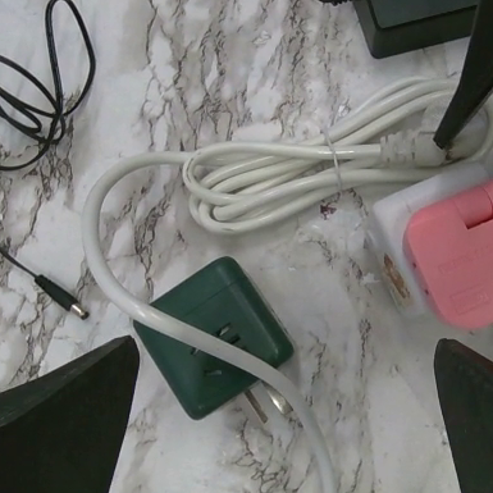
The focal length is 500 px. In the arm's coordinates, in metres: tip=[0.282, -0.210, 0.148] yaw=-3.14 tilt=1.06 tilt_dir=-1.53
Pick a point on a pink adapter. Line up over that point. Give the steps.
Pink adapter: at (492, 250)
Spot straight below the gripper: (311, 364)
Error right in the image ≈ 0.080 m
Error up in the image ≈ 0.045 m
Image right, in the arm's axes = (cos(yaw), sin(yaw)) = (cos(-3.14), sin(-3.14)) = (-1.000, -0.002)
Image up, in the arm's axes = (-sin(yaw), cos(yaw)) = (0.002, -1.000)
Move = error right × image right + error up × image up = 0.080 × (-1.000, -0.002) + 0.045 × (0.002, -1.000) = (-0.080, -0.045) m
Target = tip + move = (0.282, -0.210) + (-0.080, -0.045) = (0.202, -0.255) m
Distance to move = √((-0.080)² + (-0.045)²) = 0.092 m
Already lined up (within 0.02 m)? 0.092 ≥ 0.02, so no
